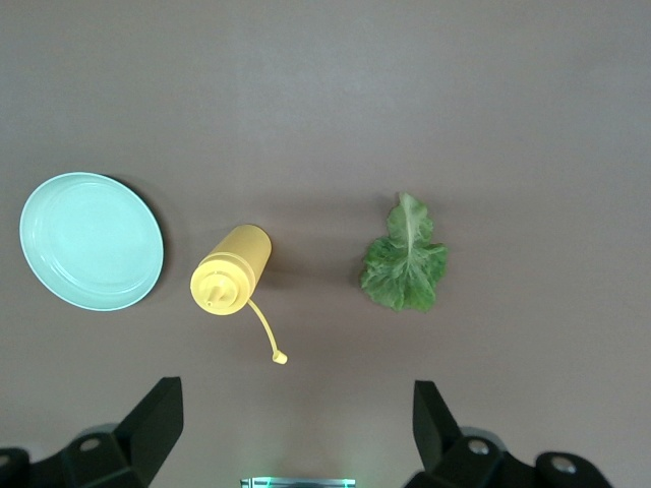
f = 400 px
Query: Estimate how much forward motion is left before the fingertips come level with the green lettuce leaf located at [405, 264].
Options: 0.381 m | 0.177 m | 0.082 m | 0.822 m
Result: 0.381 m
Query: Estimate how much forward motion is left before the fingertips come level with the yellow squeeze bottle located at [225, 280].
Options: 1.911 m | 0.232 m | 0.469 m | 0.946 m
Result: 0.232 m
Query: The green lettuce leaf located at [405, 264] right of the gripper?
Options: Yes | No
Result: Yes
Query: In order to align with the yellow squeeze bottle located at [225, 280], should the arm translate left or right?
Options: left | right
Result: left
